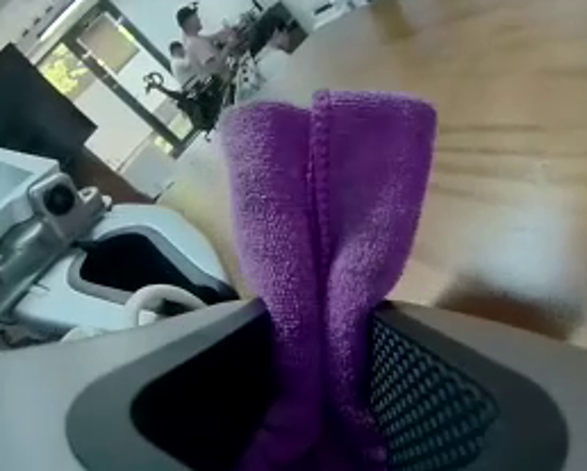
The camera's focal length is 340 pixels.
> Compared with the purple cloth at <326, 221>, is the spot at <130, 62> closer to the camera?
No
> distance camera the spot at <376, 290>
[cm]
I'd estimate 10.2 cm.
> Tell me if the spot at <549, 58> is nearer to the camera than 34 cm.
Yes
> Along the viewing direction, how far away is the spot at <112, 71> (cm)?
397.5 cm or so.
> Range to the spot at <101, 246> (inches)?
7.3 in, roughly.
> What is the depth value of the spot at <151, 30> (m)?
That's 3.884 m.
